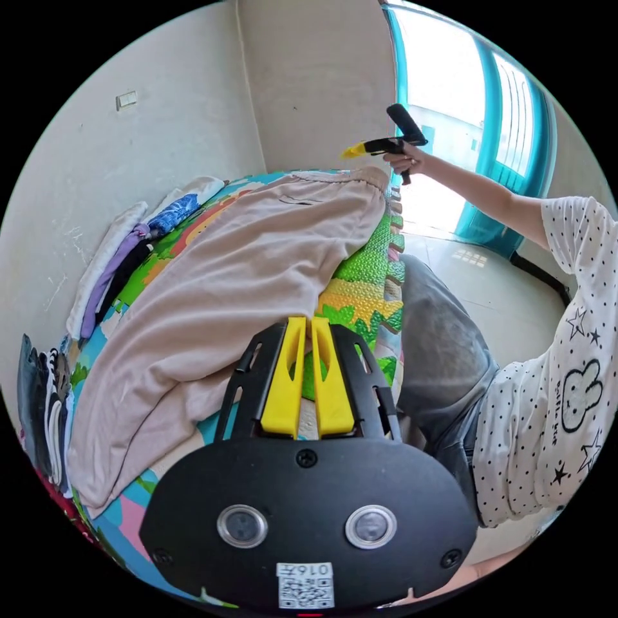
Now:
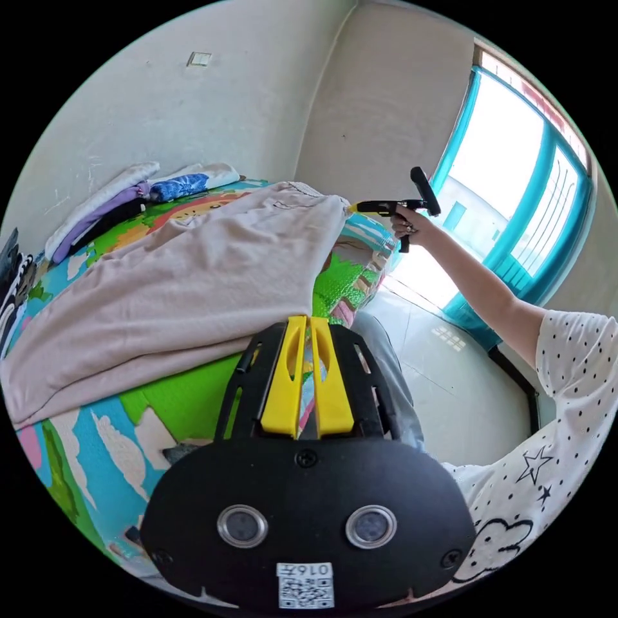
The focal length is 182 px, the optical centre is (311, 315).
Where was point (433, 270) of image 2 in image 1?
[432, 198]
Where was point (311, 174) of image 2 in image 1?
[280, 153]
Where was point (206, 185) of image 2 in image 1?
[198, 201]
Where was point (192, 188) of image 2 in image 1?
[187, 210]
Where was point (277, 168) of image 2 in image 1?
[246, 162]
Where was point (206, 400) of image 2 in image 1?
hidden
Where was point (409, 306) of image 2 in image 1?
[422, 240]
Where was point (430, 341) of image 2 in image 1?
[455, 265]
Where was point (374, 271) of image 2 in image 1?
[398, 216]
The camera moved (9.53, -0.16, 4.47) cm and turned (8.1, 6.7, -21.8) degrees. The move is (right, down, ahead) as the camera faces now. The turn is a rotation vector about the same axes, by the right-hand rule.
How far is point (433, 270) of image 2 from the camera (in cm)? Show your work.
Same point in image 1: (432, 198)
Lens distortion: too large to triangulate
Depth by eye ≈ 148.0 cm
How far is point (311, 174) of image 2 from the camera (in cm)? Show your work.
Same point in image 1: (280, 153)
Lens distortion: too large to triangulate
Depth by eye ≈ 143.8 cm
